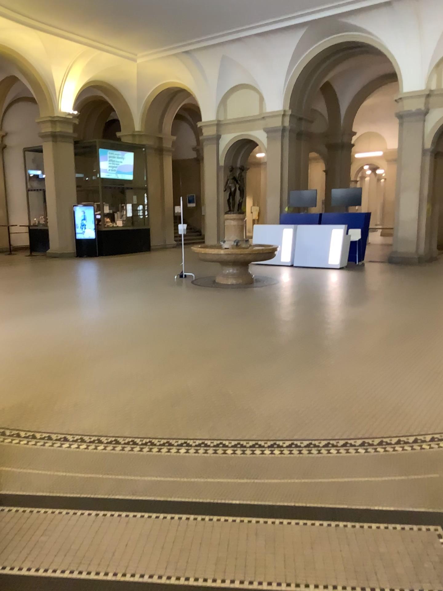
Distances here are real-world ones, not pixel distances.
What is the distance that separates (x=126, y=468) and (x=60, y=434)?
0.73 metres

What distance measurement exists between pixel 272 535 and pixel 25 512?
4.24ft

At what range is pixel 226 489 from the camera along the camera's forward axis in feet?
9.07

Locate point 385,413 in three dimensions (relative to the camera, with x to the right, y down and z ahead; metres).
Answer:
(1.27, 0.96, 3.74)

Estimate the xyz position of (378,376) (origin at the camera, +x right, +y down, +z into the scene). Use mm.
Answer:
(1473, 814, 4531)

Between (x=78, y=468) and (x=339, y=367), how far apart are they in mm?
2760

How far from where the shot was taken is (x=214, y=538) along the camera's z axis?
2348mm

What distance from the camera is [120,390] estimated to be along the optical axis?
430 cm

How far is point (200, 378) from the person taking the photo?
457 cm

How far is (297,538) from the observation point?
7.66 feet

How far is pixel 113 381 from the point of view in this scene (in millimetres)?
4527

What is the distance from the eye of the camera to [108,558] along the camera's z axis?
2223mm

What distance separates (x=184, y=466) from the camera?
3.02 meters

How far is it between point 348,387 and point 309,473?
1.48 meters

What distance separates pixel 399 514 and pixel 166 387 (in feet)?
7.64

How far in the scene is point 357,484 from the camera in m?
2.81

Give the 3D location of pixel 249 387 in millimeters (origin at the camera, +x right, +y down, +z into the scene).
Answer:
(255, 879, 4320)
